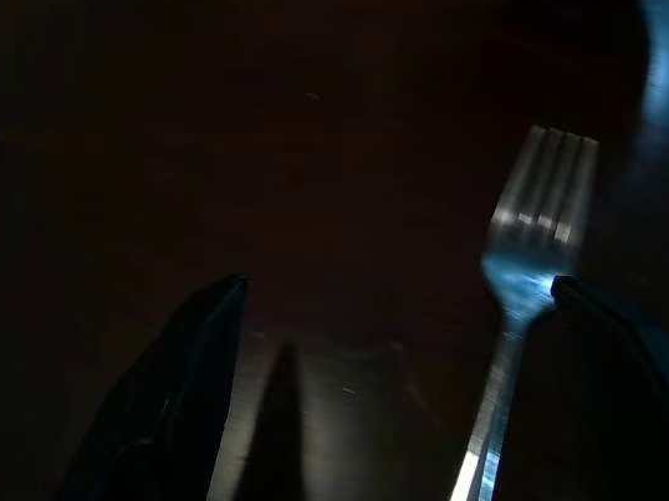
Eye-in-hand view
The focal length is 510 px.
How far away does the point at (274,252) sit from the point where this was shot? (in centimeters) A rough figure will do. 14 cm
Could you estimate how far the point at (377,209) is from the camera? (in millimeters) 149 mm
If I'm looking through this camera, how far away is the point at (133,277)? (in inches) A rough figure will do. 6 in
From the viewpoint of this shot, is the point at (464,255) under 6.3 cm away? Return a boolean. false
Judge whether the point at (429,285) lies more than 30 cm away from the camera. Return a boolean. false
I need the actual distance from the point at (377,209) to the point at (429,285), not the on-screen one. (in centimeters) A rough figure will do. 3 cm
